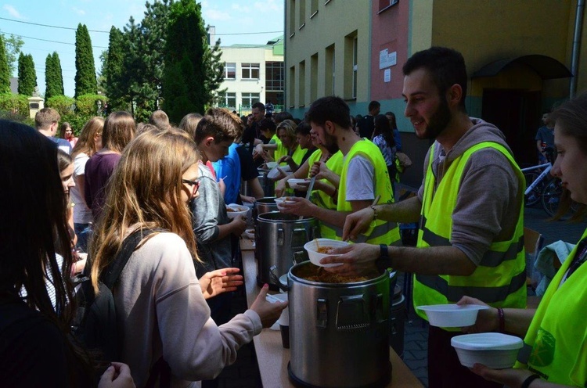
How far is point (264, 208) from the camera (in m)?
3.08
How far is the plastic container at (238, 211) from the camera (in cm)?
323.4
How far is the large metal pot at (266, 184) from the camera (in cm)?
622.9
